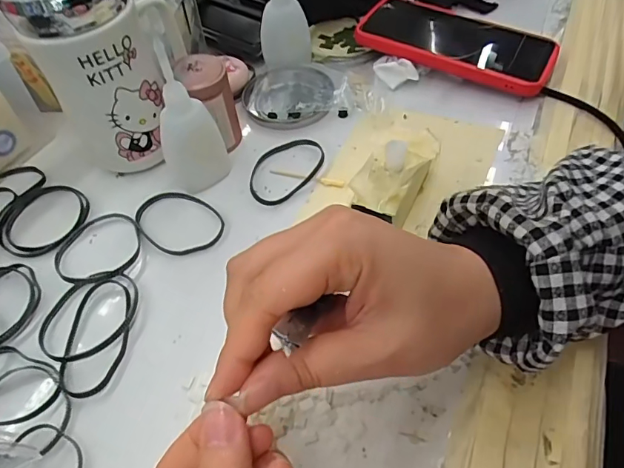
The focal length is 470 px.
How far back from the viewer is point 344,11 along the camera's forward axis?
47.6 centimetres

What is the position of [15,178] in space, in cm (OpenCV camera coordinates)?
(-23.7, -4.5, 37.7)

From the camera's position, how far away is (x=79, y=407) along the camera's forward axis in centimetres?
25.8

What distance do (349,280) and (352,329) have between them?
0.021 m

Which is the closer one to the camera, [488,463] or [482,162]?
[488,463]

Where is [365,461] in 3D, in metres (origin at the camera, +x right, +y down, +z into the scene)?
(0.026, 0.112, 0.232)

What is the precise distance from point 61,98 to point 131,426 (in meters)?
0.227

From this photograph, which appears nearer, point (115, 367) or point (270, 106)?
point (115, 367)

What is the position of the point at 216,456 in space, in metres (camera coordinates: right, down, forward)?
(-0.034, 0.079, 0.167)

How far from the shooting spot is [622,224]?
0.229 m

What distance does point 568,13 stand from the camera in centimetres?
47.5

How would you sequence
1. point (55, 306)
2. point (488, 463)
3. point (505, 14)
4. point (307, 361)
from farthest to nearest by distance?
point (505, 14) → point (55, 306) → point (488, 463) → point (307, 361)

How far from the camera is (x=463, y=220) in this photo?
24.0 cm

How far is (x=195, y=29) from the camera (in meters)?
0.437

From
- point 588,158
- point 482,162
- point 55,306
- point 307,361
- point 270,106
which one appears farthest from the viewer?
point 270,106

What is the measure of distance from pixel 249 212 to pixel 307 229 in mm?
158

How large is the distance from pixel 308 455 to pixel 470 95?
31.9 cm

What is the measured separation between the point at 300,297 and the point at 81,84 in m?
0.234

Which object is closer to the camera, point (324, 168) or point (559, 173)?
point (559, 173)

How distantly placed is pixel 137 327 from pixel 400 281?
18.2cm

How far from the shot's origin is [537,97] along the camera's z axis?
0.389m

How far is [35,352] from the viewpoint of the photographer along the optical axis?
0.276 m

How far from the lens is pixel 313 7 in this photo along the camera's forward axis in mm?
486
